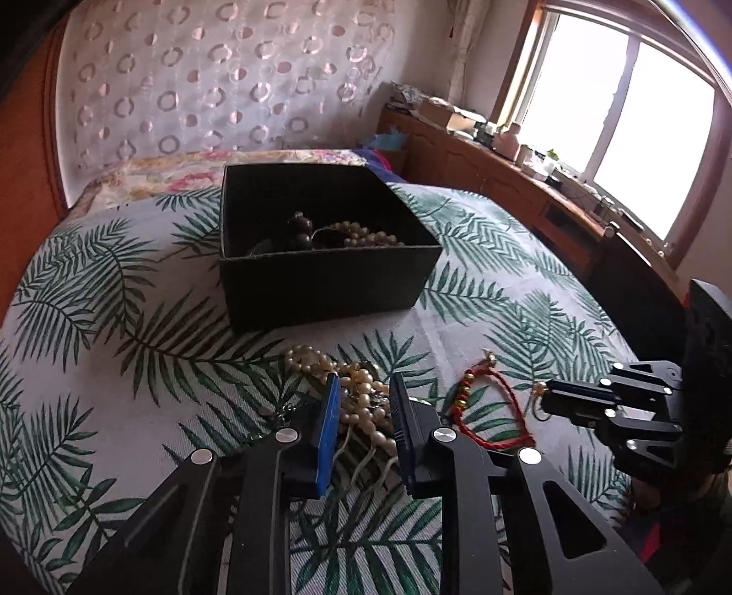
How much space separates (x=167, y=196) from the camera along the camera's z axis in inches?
9.41

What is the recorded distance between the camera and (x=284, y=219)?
22.9 centimetres

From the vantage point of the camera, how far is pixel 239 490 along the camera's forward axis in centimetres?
6.2

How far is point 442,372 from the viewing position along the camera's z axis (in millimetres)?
171

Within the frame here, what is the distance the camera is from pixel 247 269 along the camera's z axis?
4.77 inches

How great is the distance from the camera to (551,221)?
105.3 centimetres

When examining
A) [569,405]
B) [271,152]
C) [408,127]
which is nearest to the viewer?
[569,405]

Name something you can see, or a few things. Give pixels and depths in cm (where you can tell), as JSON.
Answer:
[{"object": "red cord bracelet", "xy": [485, 412]}, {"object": "pearl string", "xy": [366, 238]}, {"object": "wooden sideboard", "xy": [503, 183], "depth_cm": 120.6}, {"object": "black open box", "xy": [320, 256], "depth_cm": 13.4}]

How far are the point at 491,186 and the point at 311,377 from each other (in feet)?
4.906

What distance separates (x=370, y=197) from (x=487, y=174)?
1.383m

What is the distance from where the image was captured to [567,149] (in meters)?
1.216

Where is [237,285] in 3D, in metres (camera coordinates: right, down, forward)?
(-0.062, -0.012, 0.125)

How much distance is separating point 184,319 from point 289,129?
2.044m

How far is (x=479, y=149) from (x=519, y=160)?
10.27 inches

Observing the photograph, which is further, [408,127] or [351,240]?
[408,127]

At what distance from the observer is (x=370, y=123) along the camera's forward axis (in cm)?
185.4

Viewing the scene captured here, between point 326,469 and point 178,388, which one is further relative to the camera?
point 178,388

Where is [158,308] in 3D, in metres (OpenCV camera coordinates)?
(-0.137, -0.002, 0.150)
